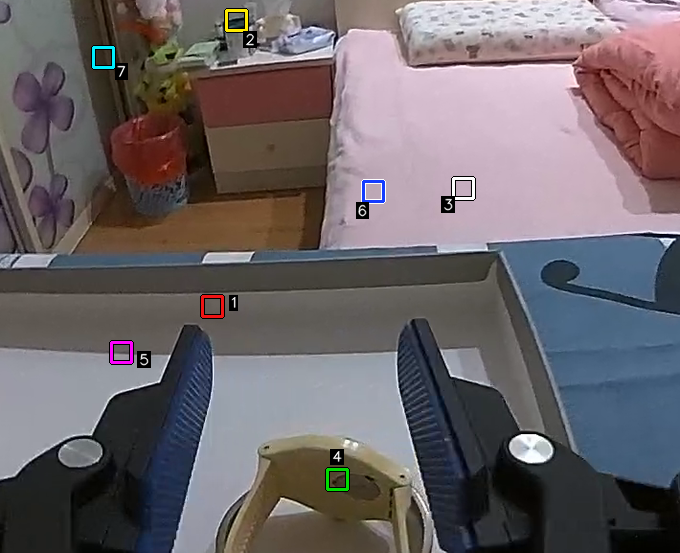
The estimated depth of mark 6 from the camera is 40.7 in.
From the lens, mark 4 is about 6.6 in away.
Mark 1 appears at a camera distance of 10.5 in.
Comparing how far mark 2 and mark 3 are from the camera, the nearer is mark 3.
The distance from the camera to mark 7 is 78.1 in.
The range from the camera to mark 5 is 10.4 in.
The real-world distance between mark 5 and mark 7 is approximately 81.5 in.
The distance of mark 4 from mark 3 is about 35.2 in.
